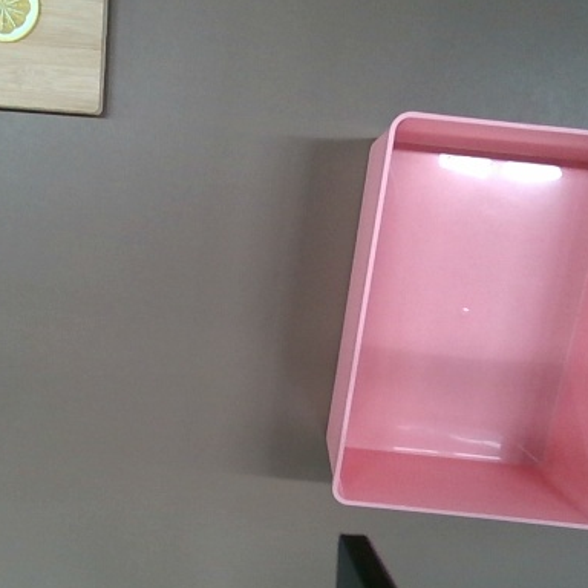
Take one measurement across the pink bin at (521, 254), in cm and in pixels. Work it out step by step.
Actual size ~ 32.3 cm
Opposite edges: (490, 516), (533, 125)
Size in pixels = sqrt((533 - 490)**2 + (516 - 125)**2) = 393 px
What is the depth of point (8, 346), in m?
0.588
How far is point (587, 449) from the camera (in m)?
0.531
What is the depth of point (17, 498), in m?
0.625
